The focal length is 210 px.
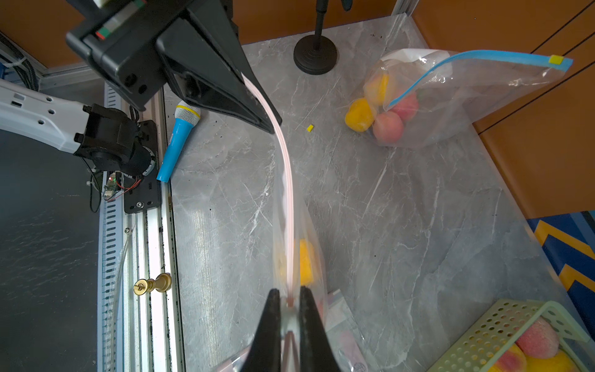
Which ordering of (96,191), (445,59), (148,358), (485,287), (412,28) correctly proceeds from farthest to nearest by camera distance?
(412,28)
(96,191)
(485,287)
(148,358)
(445,59)

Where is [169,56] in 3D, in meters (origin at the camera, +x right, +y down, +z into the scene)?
(-0.066, -0.063, 0.113)

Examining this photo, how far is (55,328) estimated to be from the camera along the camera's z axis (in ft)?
1.220

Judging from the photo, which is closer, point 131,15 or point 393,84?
point 131,15

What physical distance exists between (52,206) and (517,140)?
98.5 cm

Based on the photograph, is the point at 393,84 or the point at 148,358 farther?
the point at 148,358

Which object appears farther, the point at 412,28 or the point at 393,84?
the point at 412,28

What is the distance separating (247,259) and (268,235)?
5.9 centimetres

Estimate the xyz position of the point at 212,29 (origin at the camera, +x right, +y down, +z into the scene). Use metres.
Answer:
(-0.045, -0.082, 0.121)

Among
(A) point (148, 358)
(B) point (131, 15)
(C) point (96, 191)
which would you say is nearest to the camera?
(B) point (131, 15)

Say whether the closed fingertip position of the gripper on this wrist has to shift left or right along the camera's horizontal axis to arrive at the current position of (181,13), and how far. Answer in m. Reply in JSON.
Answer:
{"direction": "left", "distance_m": 0.061}

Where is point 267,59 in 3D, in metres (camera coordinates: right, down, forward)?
(-0.062, -0.303, 0.553)

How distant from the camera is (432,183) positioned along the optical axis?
1.497 ft

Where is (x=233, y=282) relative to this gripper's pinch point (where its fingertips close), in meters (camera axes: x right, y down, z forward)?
(-0.110, 0.128, 0.301)

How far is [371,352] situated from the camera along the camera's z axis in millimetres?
366

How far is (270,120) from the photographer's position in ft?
0.476

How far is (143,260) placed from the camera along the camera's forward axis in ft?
1.332

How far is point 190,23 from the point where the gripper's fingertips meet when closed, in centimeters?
15.0

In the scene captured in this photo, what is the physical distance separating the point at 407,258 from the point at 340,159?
22.9cm

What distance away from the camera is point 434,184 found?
45.6 cm

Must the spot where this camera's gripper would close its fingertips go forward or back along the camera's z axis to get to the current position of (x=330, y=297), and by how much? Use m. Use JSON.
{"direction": "forward", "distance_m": 0.295}

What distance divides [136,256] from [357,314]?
0.433m

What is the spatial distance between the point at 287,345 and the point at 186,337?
39.9 cm

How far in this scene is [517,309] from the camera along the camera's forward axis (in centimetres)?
34.4

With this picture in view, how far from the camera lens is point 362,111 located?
1.444 ft

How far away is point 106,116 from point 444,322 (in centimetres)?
66.9

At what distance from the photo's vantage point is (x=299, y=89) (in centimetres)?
52.5
